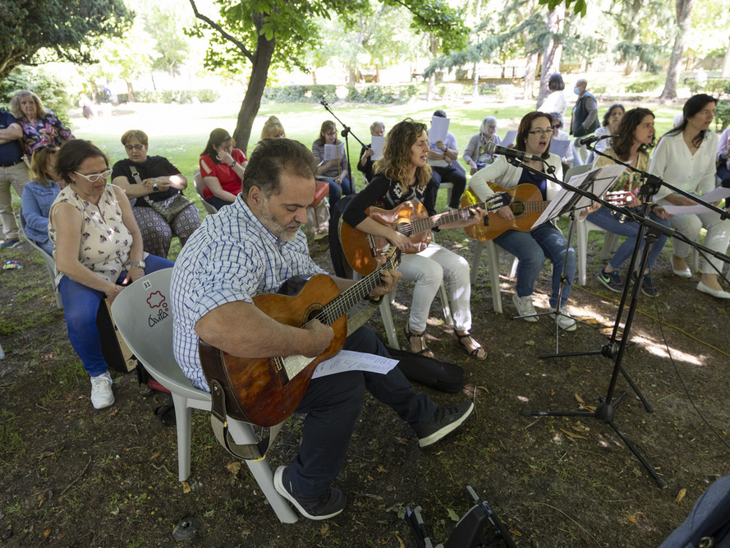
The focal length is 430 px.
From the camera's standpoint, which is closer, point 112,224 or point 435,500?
point 435,500

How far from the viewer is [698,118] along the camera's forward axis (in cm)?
389

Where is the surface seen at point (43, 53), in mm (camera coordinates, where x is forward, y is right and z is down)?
(12688, -9268, -6362)

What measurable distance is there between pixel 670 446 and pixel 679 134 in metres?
3.10

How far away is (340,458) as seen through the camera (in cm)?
200

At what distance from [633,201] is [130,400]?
4286 mm

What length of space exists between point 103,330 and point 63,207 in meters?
0.77

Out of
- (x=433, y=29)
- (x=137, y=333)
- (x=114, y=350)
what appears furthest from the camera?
(x=433, y=29)

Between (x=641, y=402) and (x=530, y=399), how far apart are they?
2.42 ft

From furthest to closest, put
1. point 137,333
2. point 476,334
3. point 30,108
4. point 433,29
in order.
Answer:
1. point 433,29
2. point 30,108
3. point 476,334
4. point 137,333

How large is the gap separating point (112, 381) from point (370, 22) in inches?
1309

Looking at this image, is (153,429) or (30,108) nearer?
(153,429)

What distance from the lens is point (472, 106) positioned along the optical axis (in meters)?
22.9

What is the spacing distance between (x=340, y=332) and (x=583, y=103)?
765cm

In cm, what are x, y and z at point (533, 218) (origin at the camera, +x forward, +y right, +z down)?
(367, 146, -48)

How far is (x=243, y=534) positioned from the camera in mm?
2075

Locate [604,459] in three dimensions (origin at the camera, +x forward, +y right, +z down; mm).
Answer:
(2418, 1377, 1064)

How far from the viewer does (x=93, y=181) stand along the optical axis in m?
2.70

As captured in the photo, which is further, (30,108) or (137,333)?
(30,108)

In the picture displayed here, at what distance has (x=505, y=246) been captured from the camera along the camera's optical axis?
3.74 m

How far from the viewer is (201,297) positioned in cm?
158

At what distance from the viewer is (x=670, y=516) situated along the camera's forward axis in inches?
82.2

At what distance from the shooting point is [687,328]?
3.67 meters
